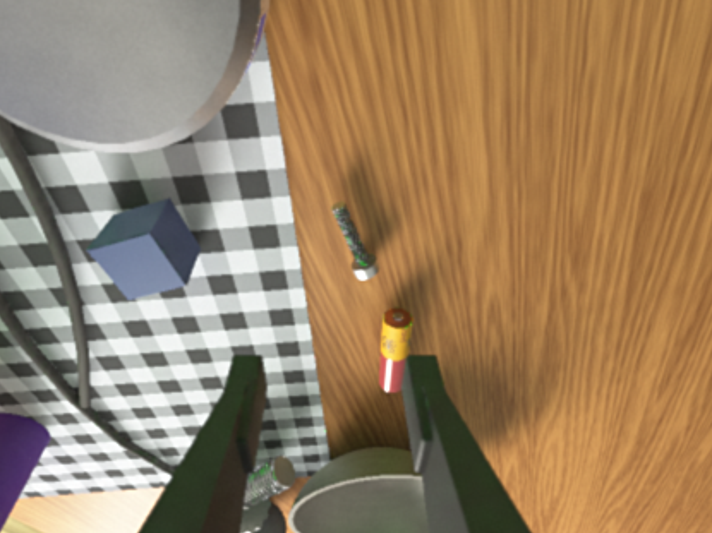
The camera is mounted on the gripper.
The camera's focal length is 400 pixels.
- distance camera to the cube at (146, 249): 13.6 centimeters
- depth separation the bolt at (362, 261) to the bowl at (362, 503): 14.2 centimeters
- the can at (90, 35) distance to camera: 8.9 centimeters
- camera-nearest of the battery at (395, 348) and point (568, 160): point (568, 160)
